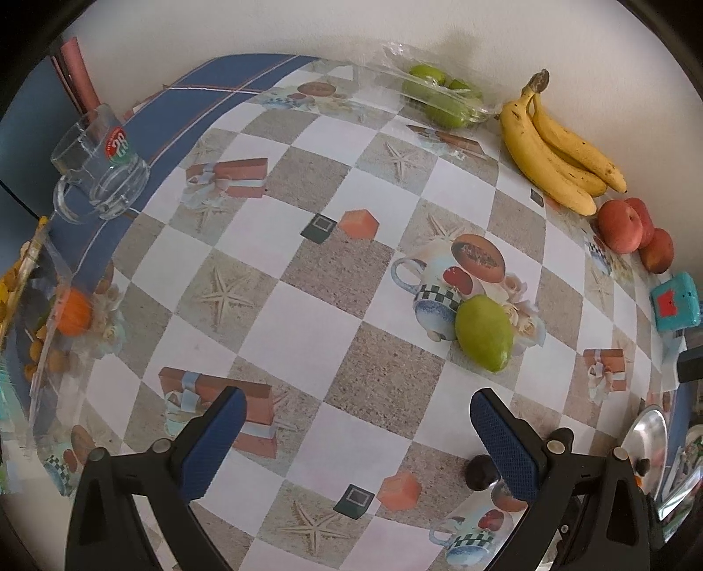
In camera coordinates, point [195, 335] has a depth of 17.2 cm.
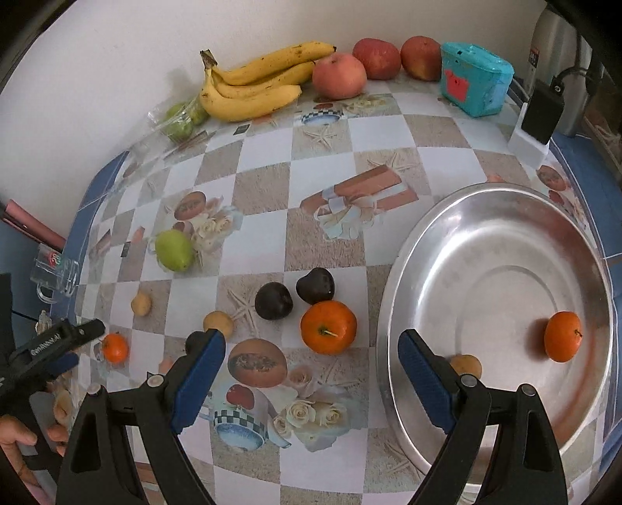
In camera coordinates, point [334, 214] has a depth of 20.1 cm.
